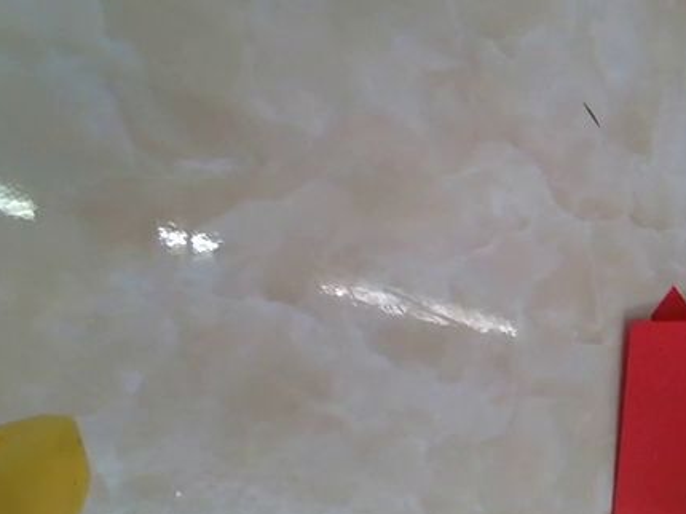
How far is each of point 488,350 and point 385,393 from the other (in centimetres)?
3.7

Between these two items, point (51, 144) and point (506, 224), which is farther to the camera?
point (506, 224)

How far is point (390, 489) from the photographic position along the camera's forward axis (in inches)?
7.52

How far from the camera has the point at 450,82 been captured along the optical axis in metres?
0.180

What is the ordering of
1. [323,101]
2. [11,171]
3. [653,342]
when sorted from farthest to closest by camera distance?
[653,342]
[323,101]
[11,171]

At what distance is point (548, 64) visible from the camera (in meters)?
0.191

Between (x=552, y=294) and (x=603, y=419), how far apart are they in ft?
0.172

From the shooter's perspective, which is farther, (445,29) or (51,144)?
(445,29)

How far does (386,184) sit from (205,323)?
62 mm

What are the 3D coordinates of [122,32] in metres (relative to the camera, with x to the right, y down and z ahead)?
(-0.052, -0.053, 0.150)

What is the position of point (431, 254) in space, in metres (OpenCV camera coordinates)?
(0.026, -0.001, 0.186)

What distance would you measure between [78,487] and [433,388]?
0.375 ft

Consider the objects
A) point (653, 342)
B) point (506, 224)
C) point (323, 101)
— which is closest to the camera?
point (323, 101)

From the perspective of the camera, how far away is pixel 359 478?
18.7 cm

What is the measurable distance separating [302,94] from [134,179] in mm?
48

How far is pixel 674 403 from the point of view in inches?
8.77

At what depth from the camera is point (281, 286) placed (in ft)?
0.562

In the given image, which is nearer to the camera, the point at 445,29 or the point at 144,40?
the point at 144,40

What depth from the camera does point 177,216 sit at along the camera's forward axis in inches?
6.29

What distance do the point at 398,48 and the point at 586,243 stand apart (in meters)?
0.091

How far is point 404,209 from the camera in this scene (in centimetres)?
18.1

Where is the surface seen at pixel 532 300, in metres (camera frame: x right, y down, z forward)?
(0.061, 0.014, 0.200)

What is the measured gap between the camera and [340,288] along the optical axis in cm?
17.7
